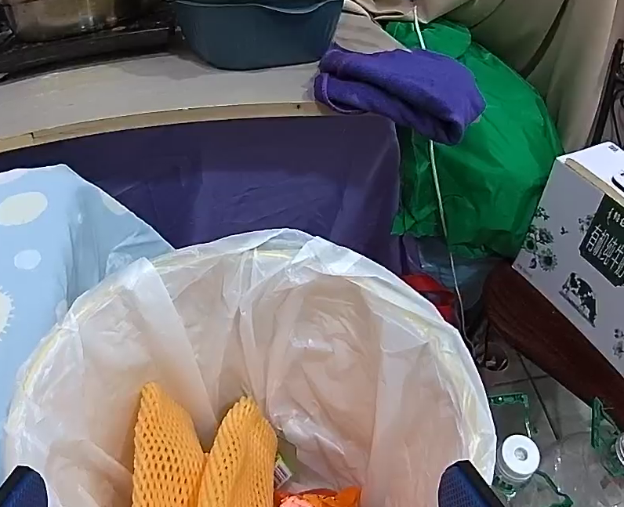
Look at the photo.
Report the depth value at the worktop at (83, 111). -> 46.8 cm
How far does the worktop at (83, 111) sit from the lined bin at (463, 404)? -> 45.9 cm
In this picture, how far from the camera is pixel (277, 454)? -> 37.1 cm
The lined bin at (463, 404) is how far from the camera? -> 23.4 cm
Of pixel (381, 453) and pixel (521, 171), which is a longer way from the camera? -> pixel (521, 171)
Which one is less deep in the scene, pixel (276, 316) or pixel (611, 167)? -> pixel (276, 316)
